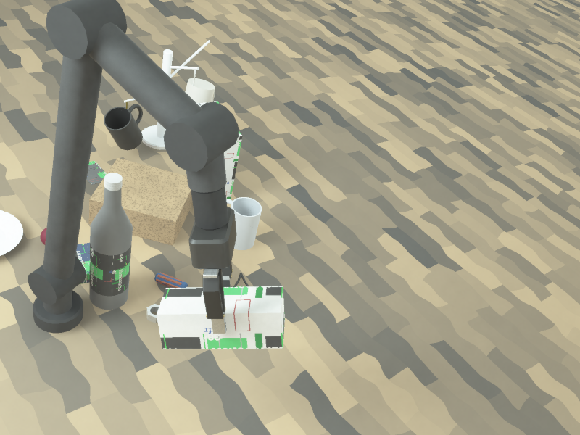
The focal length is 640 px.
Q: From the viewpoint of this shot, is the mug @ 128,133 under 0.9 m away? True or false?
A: False
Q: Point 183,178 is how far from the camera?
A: 1.52 m
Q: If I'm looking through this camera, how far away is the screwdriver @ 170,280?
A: 1.33 m
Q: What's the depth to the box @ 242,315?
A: 0.94 m
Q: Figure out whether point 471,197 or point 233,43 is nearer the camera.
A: Point 471,197
